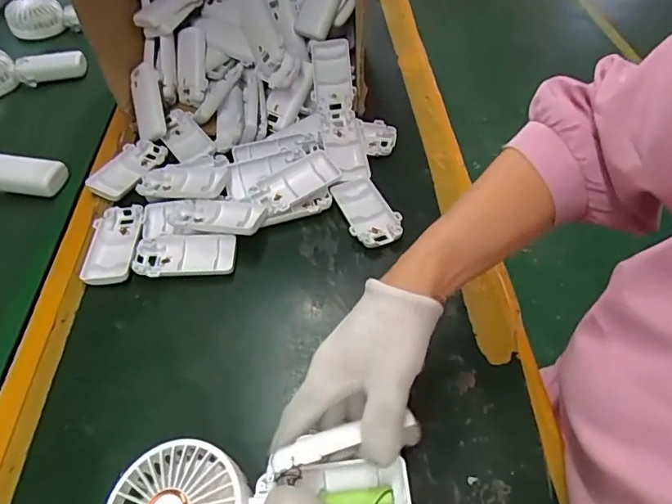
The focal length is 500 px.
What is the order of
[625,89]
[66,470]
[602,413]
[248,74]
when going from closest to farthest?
[602,413]
[625,89]
[66,470]
[248,74]

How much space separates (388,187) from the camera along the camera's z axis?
1.763 ft

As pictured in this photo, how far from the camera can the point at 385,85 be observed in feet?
2.12

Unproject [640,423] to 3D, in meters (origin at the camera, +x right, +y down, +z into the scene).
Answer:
(0.154, 0.087, 0.254)

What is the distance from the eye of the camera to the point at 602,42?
2.45 metres

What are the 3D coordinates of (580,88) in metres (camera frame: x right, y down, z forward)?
(0.176, -0.117, 0.360)

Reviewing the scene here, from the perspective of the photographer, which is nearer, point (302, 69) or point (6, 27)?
point (302, 69)

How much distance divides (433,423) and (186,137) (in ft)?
1.41

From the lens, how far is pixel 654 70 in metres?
0.31

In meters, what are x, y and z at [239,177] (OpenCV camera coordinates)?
(-0.105, -0.081, 0.549)

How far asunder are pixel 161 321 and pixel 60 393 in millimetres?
95

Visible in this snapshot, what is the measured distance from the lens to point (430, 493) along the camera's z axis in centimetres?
34.3

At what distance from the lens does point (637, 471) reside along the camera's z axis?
245mm

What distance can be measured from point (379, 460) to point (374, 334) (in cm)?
7.3

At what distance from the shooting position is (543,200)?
1.180 feet

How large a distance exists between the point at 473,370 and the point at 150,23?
541 millimetres

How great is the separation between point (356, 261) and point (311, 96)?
0.23 metres

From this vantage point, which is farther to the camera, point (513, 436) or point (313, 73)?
point (313, 73)

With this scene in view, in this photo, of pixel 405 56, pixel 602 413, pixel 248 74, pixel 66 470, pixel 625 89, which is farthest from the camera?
pixel 405 56

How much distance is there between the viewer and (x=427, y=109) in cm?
63.7

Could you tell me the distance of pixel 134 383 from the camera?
0.41 metres

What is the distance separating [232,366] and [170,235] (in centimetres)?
15.6

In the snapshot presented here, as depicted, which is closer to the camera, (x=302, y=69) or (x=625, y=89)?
(x=625, y=89)
